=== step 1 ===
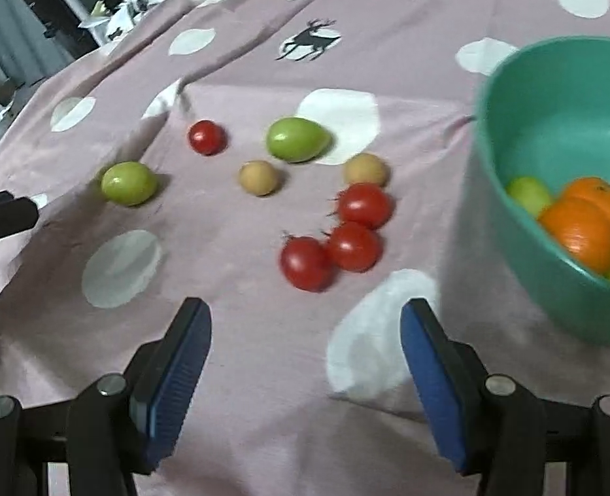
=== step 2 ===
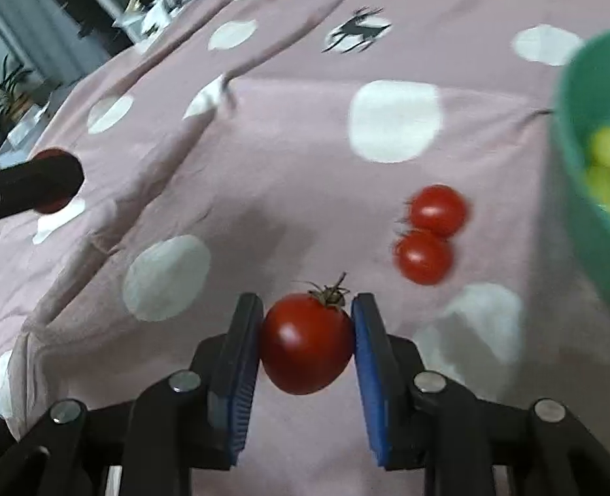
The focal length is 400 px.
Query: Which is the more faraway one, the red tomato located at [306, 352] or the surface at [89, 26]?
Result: The surface at [89, 26]
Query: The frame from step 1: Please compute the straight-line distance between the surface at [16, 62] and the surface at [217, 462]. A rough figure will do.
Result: 2529 mm
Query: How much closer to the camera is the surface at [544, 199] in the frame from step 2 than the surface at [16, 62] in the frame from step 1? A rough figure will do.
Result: 1533 mm
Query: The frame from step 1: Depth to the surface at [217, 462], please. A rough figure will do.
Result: 176 mm
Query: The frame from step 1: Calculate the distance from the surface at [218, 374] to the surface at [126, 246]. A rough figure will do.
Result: 136 mm
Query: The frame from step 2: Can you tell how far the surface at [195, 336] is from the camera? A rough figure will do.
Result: 234 mm
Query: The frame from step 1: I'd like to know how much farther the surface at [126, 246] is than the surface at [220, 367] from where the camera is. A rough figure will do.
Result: 74 mm
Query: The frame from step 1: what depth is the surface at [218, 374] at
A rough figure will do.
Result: 212 mm
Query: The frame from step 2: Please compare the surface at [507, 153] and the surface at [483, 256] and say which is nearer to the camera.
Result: The surface at [483, 256]
